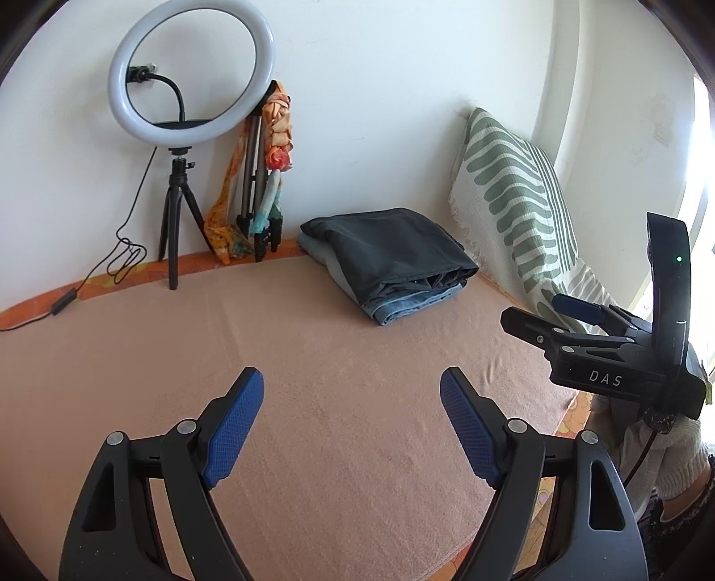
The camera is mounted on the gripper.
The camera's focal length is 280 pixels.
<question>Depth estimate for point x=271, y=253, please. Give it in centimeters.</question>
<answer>48.3</answer>
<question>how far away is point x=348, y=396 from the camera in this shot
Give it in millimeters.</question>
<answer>281</answer>
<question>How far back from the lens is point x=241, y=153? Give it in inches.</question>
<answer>13.8</answer>
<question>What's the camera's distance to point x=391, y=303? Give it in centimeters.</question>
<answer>37.6</answer>
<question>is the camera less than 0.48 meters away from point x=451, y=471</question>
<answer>Yes.</answer>
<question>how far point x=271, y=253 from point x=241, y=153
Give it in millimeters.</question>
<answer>192</answer>
